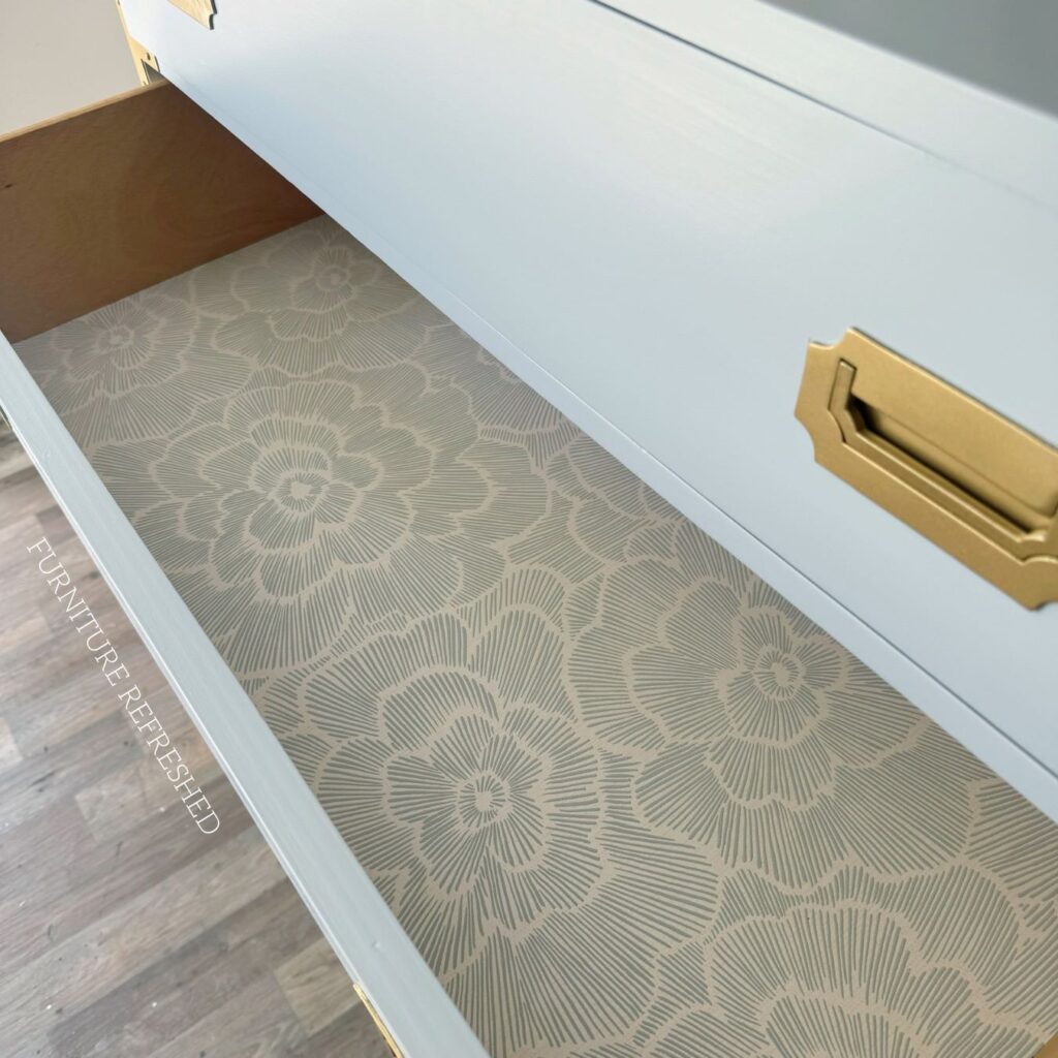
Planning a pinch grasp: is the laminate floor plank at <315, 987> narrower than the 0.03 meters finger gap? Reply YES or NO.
NO.
